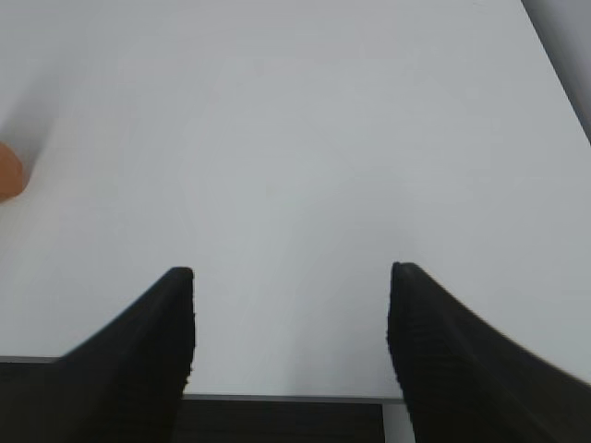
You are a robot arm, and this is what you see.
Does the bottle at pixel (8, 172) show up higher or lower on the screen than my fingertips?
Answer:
Higher
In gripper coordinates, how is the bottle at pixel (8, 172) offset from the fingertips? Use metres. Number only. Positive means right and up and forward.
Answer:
-0.253, -0.072, 0.298
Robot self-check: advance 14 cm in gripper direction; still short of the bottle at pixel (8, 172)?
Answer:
Yep
